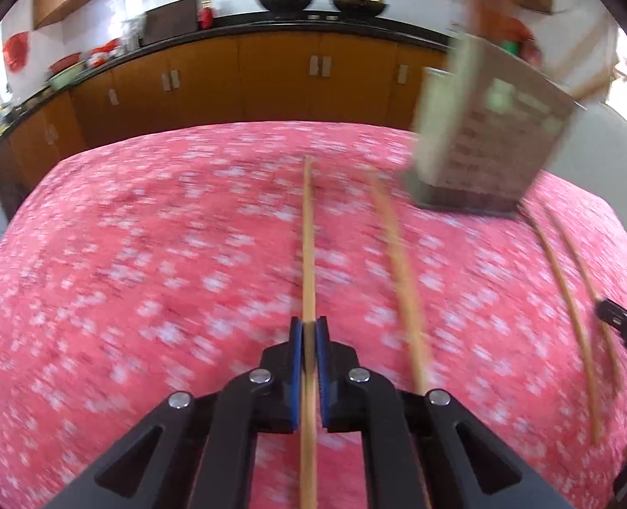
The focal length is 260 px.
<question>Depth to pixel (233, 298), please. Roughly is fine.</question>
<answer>Approximately 0.14m.</answer>
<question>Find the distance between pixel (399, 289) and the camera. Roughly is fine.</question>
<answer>Somewhere near 0.15m.</answer>
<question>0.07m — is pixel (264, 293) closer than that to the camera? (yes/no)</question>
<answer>no</answer>
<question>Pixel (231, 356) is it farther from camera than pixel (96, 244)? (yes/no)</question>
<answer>no</answer>
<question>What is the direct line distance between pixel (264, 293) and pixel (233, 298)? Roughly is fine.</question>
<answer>The distance is about 0.02m.</answer>
